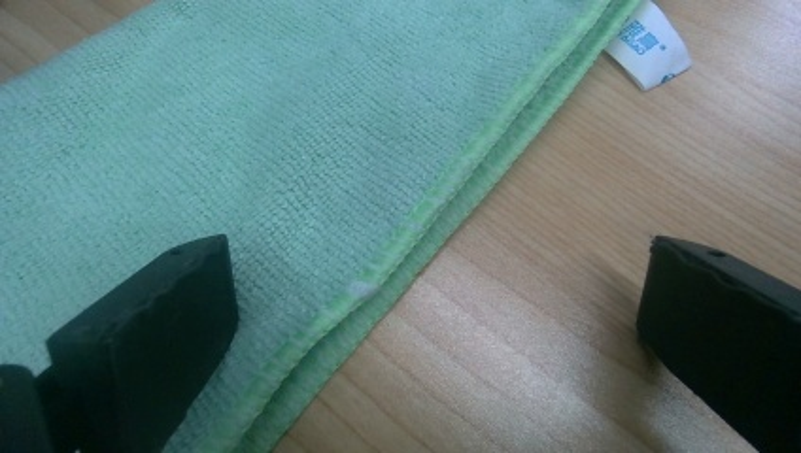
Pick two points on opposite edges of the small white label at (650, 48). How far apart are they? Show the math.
True size ≈ 2.3 cm
Opposite edges: (627, 23), (676, 76)
Apparent size = √((676 - 627)² + (76 - 23)²) = 72 px
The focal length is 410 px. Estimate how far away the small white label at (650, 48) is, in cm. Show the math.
Depth = focal length · true size / apparent size = 410 · 2.3 / 72 = 13.1 cm
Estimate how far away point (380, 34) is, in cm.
12.3
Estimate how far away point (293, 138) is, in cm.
9.9
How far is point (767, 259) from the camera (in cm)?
10.2
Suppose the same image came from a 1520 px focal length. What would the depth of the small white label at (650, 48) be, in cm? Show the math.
Depth = focal length · true size / apparent size = 1520 · 2.3 / 72 = 48.6 cm
